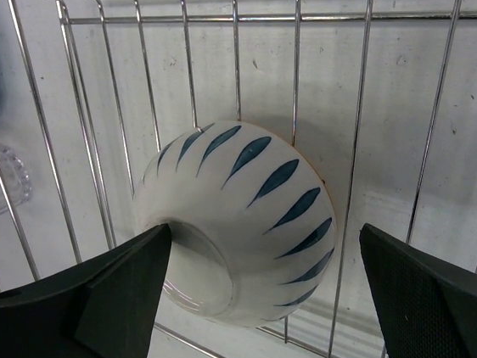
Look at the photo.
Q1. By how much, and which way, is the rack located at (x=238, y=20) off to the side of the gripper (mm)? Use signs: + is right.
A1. -14

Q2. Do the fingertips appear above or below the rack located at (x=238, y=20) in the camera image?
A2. below

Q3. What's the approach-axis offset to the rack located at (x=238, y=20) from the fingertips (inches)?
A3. 4

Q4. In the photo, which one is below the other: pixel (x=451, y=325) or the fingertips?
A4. pixel (x=451, y=325)

